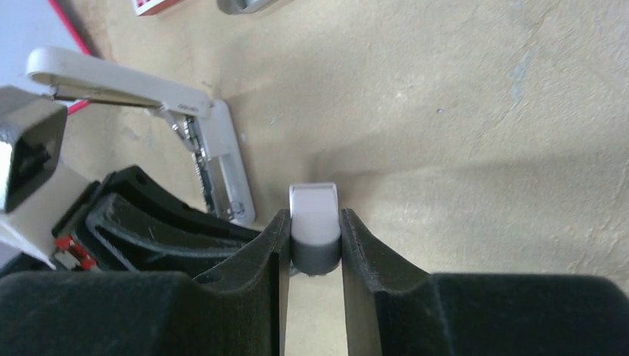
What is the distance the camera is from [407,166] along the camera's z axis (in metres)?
0.18

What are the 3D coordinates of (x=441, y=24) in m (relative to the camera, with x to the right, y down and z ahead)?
(0.060, -0.072, 0.152)

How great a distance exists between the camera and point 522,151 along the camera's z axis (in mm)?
146

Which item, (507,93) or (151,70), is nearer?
(507,93)

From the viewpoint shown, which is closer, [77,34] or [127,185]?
[127,185]

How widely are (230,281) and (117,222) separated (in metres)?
0.12

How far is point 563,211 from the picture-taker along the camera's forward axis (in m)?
0.14

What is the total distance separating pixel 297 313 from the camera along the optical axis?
0.915 ft

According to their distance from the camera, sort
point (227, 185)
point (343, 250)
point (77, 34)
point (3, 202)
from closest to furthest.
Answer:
point (343, 250) < point (3, 202) < point (227, 185) < point (77, 34)

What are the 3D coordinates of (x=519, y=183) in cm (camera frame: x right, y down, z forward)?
(9.6, 0.2, 15.0)

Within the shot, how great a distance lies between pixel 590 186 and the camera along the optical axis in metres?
0.13

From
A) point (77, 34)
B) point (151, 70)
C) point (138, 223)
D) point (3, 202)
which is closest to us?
point (3, 202)

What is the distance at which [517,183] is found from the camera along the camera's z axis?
0.15 m

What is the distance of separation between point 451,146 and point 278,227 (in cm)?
10.1

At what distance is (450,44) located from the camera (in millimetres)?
152

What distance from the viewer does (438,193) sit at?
0.17 meters

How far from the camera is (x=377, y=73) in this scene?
0.18 m

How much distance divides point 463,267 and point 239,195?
0.17m

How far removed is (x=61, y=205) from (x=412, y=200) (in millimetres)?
185

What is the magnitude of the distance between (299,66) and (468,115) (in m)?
0.11

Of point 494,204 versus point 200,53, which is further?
point 200,53

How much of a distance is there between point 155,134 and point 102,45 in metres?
0.12

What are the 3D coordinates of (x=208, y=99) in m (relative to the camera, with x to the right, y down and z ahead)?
(-0.079, -0.058, 0.246)
